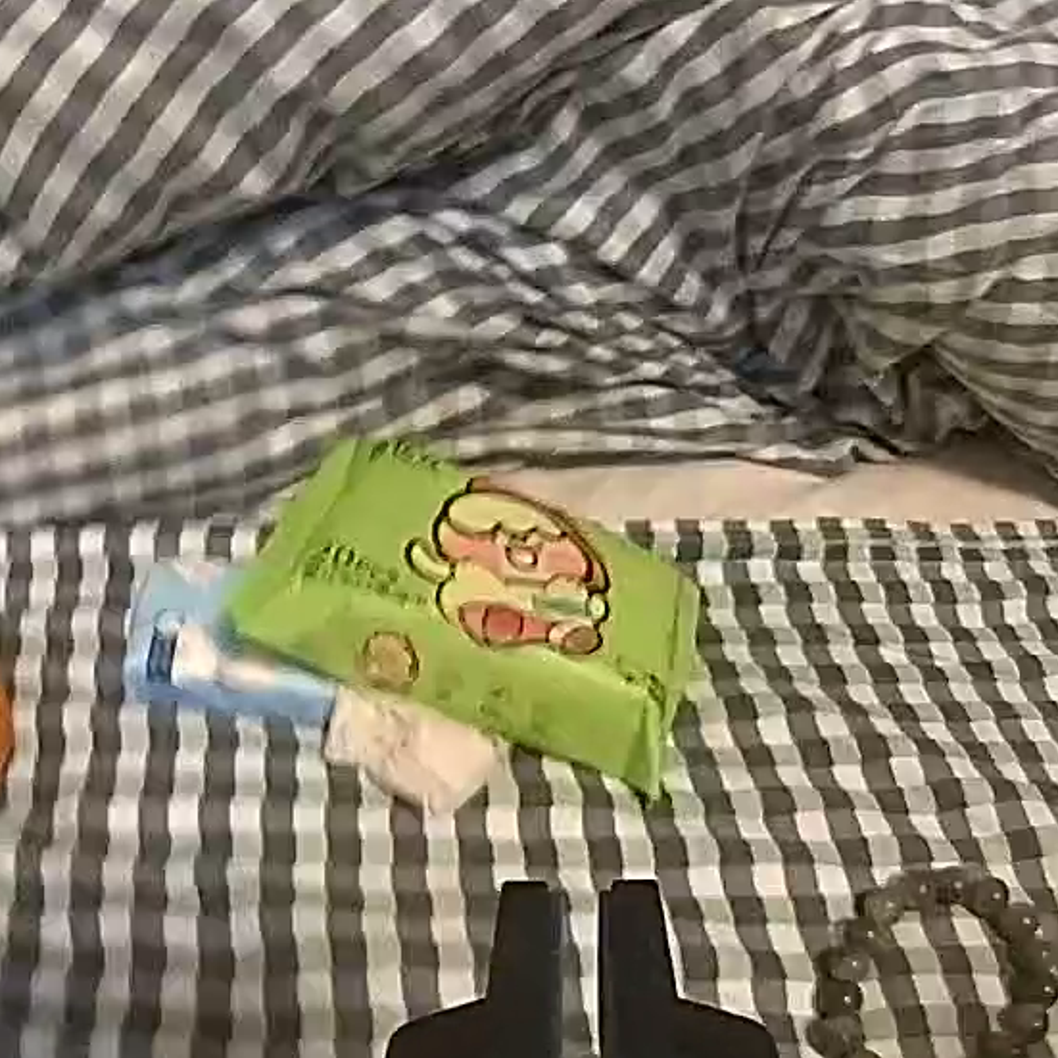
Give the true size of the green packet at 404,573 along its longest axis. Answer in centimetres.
About 13.6 cm, I think.
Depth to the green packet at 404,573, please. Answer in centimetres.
The camera is 34.8 cm from the green packet at 404,573.
